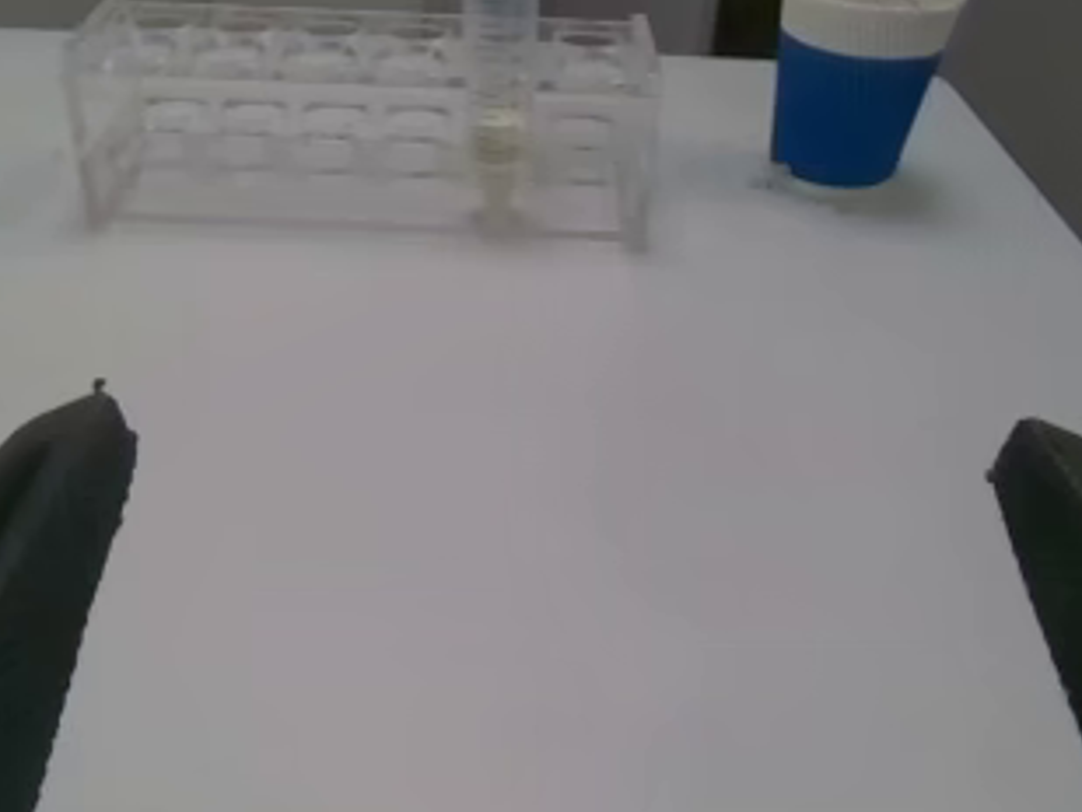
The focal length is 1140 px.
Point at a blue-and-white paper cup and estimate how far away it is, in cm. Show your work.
Pixel: (863, 40)
Edge pixels: (780, 67), (930, 77)
Span in the image = √((930 − 780)² + (77 − 67)²) = 150 px
True span ≈ 6.3 cm
Distance = focal length × true span ÷ span in the image = 1140 × 6.3 ÷ 150 = 47.9 cm
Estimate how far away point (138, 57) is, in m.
0.464
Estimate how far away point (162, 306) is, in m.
0.436
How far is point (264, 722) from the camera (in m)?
0.286
